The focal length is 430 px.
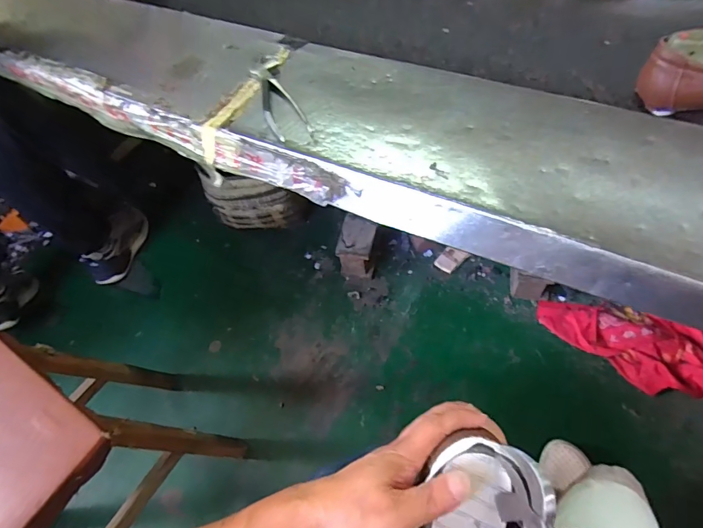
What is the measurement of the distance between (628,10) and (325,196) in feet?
1.939

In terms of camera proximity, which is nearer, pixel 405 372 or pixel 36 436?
pixel 36 436

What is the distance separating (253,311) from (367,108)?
80.4cm

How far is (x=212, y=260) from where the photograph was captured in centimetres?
134.7

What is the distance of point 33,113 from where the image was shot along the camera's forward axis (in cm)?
98.6

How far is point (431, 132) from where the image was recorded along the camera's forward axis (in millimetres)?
536

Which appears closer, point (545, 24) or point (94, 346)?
point (545, 24)

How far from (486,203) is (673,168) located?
20.4cm

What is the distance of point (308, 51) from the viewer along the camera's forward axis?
0.673 metres

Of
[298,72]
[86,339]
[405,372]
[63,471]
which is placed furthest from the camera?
[86,339]

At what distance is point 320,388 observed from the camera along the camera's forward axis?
1.074 meters

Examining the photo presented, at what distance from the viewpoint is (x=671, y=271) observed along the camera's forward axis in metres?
0.395

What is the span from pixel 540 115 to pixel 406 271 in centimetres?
75.8

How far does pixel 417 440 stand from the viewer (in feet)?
1.110

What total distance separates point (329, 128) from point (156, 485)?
699mm

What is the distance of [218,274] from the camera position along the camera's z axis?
52.01 inches

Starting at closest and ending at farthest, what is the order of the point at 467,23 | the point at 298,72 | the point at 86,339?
the point at 298,72 < the point at 467,23 < the point at 86,339

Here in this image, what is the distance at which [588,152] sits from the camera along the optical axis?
48.8cm

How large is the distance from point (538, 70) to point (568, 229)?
33.6 centimetres

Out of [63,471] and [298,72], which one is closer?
[63,471]

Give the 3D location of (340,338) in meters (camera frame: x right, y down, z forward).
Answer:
(-0.029, 0.200, 1.152)

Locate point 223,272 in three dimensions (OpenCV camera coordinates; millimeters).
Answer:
(-395, 26, 1328)

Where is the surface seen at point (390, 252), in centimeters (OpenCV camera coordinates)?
(11.8, -3.5, 129.5)
